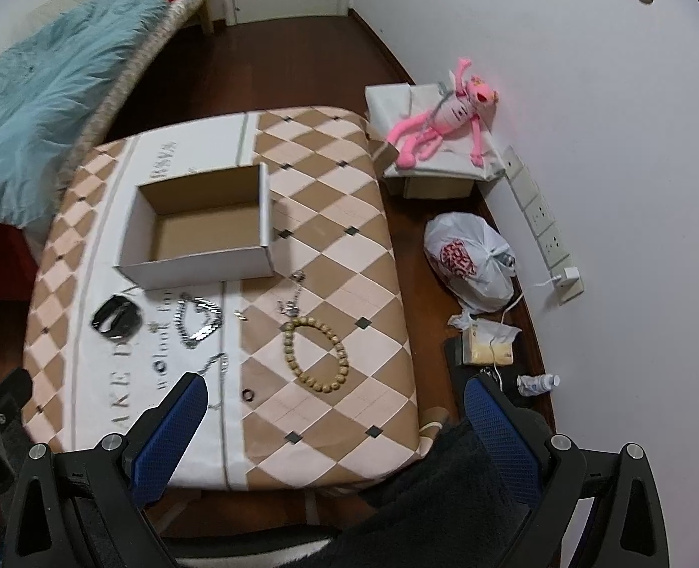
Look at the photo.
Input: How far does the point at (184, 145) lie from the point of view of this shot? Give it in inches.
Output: 17.3in, roughly.
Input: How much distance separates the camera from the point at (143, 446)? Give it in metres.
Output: Roughly 0.062m.
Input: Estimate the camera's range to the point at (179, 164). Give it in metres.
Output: It's about 0.420m away.
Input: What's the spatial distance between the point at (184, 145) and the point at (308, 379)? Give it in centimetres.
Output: About 43.5cm.
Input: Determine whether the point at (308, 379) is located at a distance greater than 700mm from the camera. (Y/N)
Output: N.
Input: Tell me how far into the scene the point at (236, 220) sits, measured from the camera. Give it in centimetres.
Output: 38.3cm from the camera.
